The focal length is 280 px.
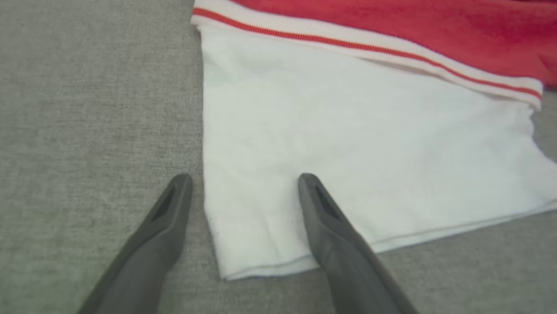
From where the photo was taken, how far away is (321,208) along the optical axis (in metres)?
0.088

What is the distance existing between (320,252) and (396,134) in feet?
0.198

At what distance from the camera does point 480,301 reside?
0.297ft

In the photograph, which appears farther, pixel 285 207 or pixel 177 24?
pixel 177 24

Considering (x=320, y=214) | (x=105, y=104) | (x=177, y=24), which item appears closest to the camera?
(x=320, y=214)

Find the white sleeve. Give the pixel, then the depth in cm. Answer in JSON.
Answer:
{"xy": [345, 137], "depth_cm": 11.2}

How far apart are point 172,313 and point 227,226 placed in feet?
0.096

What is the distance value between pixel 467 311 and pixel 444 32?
0.125m

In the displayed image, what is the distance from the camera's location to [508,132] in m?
0.122

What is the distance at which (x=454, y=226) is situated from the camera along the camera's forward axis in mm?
100

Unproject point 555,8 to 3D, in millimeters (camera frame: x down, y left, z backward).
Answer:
(-78, -145, -152)

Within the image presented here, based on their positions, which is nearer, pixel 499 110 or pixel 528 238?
pixel 528 238

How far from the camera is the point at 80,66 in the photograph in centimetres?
11.8

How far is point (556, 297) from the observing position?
0.312 ft

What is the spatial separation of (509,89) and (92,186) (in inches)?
7.00

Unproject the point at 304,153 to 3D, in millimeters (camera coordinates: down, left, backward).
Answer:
(-1, -10, -107)

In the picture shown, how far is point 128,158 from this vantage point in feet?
0.322

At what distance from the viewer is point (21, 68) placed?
0.114m
